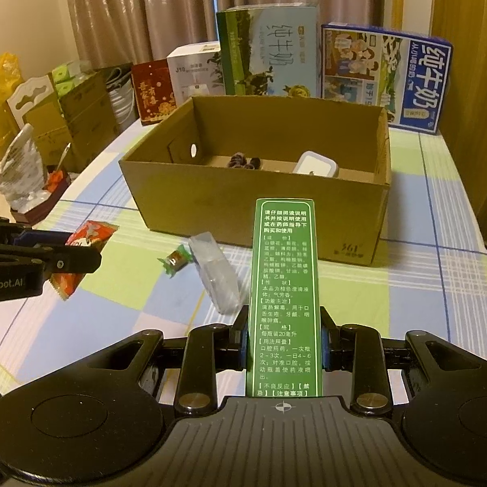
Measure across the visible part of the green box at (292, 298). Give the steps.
Actual size ~ 2.7 cm
Edge pixels: (250, 298), (318, 298)
Apparent size = 318 - 250 = 68 px
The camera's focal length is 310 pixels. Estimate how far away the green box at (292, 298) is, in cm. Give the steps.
Depth = focal length * actual size / apparent size = 310 * 2.7 / 68 = 12.3 cm
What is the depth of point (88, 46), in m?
1.376
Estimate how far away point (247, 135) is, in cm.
52.5
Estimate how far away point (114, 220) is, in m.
0.471
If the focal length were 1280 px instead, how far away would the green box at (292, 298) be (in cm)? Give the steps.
Depth = focal length * actual size / apparent size = 1280 * 2.7 / 68 = 50.8 cm
